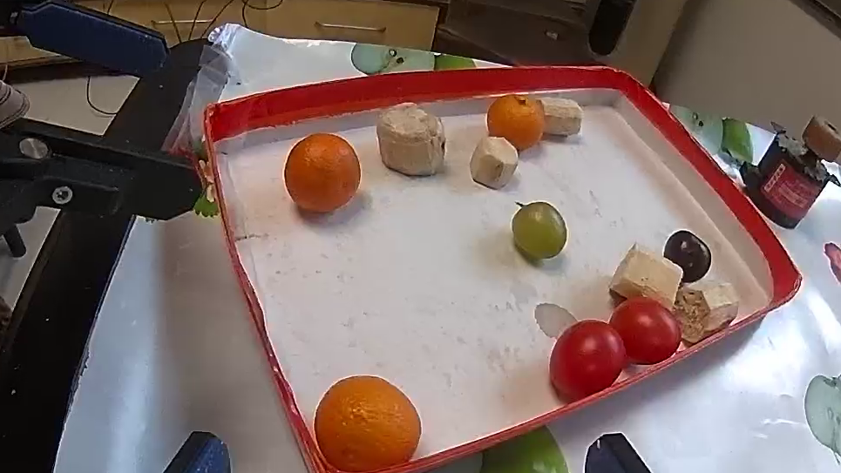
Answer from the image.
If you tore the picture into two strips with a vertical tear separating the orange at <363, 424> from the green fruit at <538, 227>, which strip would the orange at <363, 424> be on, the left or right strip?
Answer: Left.
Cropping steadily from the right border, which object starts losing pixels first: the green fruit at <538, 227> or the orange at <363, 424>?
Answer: The green fruit.
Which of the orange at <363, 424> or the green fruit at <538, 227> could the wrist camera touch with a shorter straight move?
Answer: The orange.
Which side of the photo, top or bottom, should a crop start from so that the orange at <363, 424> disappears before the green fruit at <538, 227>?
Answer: Bottom.
